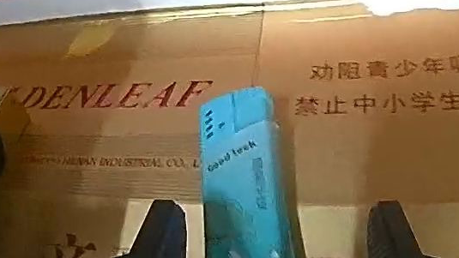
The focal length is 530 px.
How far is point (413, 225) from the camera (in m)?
0.138
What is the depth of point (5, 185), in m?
0.167
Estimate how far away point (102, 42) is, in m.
0.207
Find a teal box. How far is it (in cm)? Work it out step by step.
Position in the image: (248, 229)
Opposite edges: (204, 234), (295, 229)
Apparent size = sqrt((295 - 204)^2 + (234 - 229)^2) = 91 px
True size: about 2.4 cm
Distance = focal length * true size / apparent size = 530 * 2.4 / 91 = 14.0 cm
